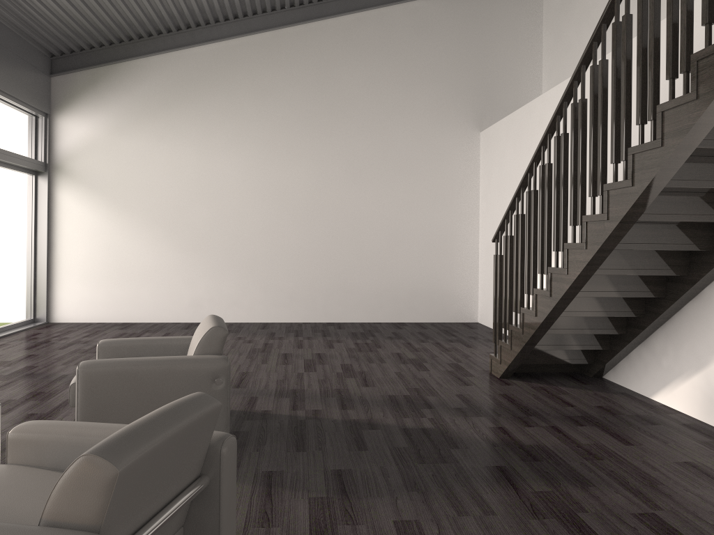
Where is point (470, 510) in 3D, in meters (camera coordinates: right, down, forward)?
(0.52, 1.22, 2.83)

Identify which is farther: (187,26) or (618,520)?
(187,26)

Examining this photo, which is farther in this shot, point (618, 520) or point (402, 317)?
point (402, 317)

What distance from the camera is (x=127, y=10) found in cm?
813

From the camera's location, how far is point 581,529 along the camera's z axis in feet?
8.67

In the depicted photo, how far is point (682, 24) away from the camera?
2.98m

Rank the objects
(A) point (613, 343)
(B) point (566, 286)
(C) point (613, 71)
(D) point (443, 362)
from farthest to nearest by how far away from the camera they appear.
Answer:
(D) point (443, 362) > (A) point (613, 343) > (B) point (566, 286) > (C) point (613, 71)

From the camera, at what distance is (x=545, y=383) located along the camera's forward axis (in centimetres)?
546

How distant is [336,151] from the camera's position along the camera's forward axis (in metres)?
9.54

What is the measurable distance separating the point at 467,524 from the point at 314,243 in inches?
277

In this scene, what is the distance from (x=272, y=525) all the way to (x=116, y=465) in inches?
54.6

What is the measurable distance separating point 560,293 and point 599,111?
4.21 feet

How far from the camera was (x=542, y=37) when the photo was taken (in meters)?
9.84

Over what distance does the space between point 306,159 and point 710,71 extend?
7.14 m

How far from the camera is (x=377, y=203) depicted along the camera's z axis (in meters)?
9.60

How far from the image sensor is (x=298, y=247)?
9489 millimetres

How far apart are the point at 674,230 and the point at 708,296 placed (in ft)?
2.09

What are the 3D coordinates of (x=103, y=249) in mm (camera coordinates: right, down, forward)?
(-3783, 92, 9223)

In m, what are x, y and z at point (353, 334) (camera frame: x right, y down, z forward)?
(-0.04, 1.22, 8.34)

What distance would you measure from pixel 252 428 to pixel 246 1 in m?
6.68

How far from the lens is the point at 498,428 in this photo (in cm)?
409

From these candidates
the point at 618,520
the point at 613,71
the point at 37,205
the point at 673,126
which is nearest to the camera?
the point at 618,520

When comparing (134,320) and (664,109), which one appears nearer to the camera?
(664,109)
